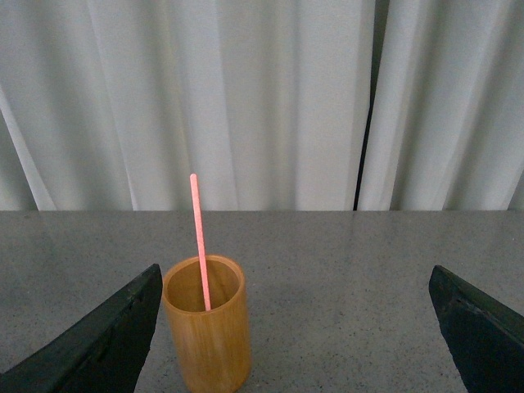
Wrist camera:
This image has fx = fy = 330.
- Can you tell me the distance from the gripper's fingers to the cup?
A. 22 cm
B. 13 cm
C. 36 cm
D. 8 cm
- A
